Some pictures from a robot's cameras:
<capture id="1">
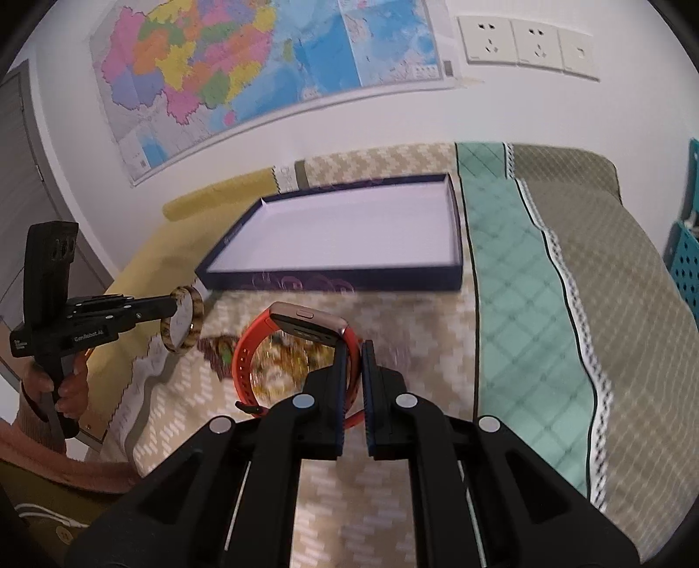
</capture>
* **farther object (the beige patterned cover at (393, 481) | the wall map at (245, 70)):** The wall map
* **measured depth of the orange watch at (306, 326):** 12 cm
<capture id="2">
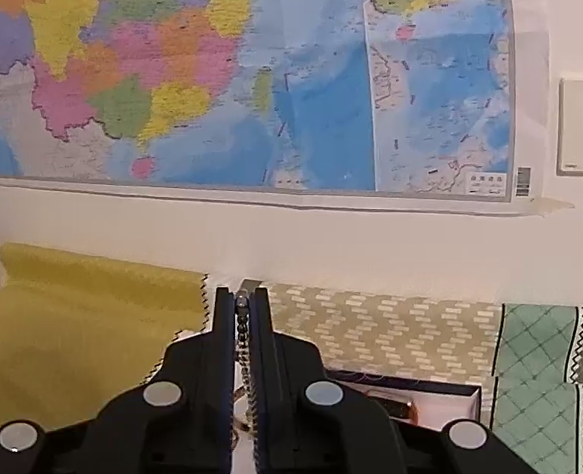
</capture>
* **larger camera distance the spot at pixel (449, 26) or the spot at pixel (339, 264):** The spot at pixel (339, 264)
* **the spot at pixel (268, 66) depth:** 43 cm
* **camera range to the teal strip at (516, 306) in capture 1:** 19 cm
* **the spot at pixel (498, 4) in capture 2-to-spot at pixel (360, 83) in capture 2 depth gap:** 8 cm
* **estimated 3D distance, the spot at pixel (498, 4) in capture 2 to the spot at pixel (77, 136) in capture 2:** 52 cm
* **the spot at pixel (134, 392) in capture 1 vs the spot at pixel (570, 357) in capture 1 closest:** The spot at pixel (570, 357) in capture 1
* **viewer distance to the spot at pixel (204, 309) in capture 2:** 56 cm
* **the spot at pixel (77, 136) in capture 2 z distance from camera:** 56 cm
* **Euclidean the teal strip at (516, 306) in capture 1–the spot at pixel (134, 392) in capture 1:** 39 cm
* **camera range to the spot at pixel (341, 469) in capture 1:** 14 cm
